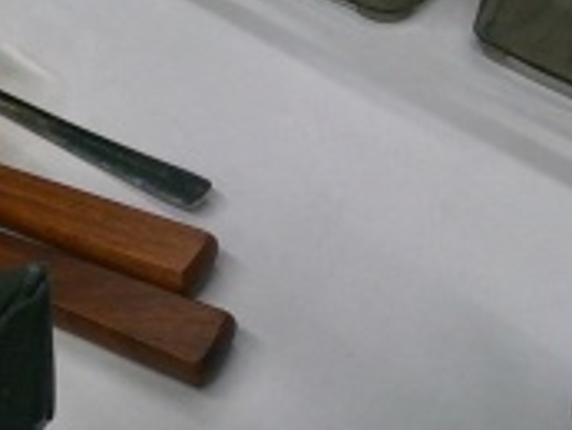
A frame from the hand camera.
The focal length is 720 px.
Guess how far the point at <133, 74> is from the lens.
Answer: 8.4 in
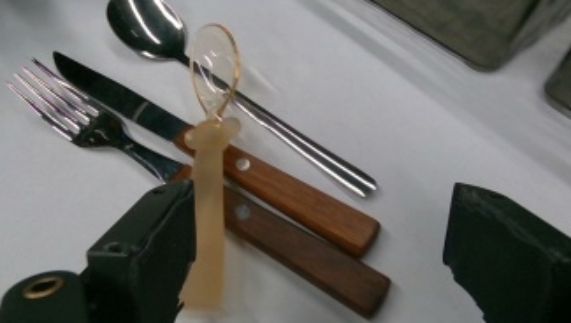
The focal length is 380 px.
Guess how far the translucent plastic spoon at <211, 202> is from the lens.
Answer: 5.6 in
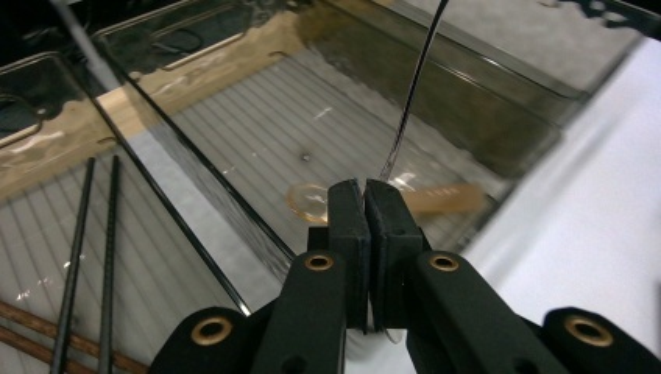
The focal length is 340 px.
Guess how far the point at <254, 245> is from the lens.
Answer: 8.2 in
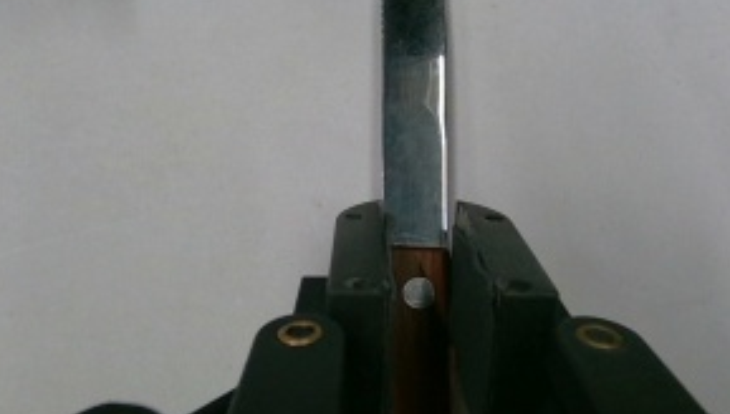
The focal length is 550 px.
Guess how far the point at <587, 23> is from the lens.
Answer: 5.3 in
